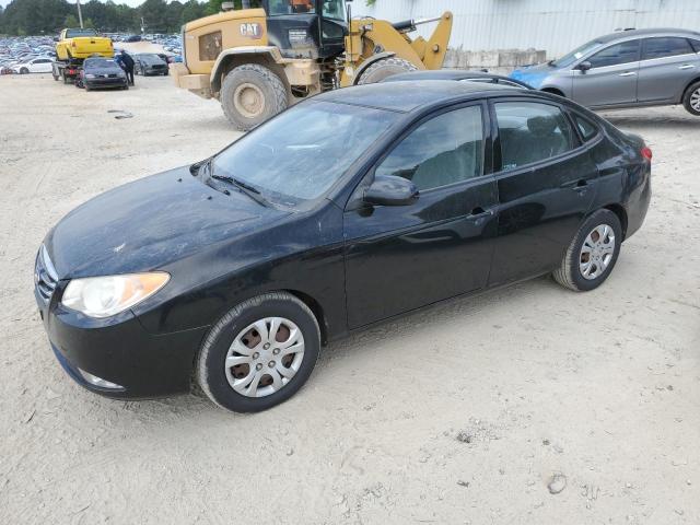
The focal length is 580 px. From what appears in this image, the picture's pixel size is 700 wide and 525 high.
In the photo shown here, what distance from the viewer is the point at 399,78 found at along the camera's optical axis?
4.96 metres

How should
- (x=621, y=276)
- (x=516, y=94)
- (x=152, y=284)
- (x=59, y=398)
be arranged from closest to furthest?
(x=152, y=284) < (x=59, y=398) < (x=516, y=94) < (x=621, y=276)

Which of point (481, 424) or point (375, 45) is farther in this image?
point (375, 45)

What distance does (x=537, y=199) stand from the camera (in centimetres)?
384

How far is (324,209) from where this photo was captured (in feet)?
10.1

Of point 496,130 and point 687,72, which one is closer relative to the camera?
point 496,130

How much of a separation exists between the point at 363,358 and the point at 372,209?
988mm

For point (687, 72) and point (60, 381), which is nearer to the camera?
point (60, 381)

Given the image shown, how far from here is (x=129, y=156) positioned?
32.0 feet

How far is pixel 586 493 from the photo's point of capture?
2.57 meters

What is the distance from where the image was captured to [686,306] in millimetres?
4195

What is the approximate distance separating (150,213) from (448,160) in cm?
178

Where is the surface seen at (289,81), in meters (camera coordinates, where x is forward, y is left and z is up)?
(11.80, 1.24, 3.69)

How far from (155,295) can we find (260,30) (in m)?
10.4

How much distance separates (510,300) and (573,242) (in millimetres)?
618

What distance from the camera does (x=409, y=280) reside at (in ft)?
11.3

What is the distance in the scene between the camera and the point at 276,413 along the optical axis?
3100 mm

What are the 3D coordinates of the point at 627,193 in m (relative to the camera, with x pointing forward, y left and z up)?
(4.37, -2.09, 0.52)

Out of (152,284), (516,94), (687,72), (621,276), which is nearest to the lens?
(152,284)

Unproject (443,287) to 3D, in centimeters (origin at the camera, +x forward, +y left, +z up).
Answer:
(361, -58, -15)

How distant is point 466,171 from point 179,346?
1.98 metres

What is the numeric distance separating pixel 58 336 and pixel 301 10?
404 inches

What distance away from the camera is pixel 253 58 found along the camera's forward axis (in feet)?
39.4
